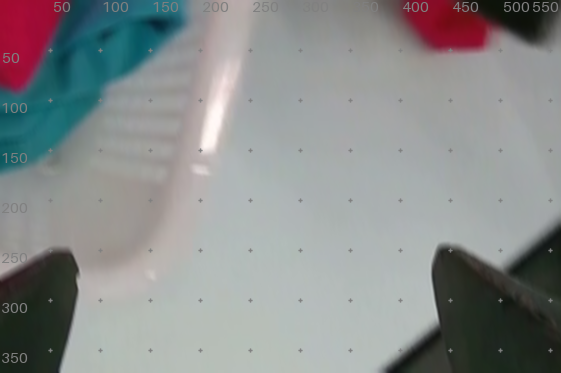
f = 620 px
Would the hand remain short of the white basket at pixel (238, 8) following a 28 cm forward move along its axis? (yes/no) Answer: no
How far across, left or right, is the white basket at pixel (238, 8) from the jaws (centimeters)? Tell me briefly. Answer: About 0.6 cm to the left, I think.
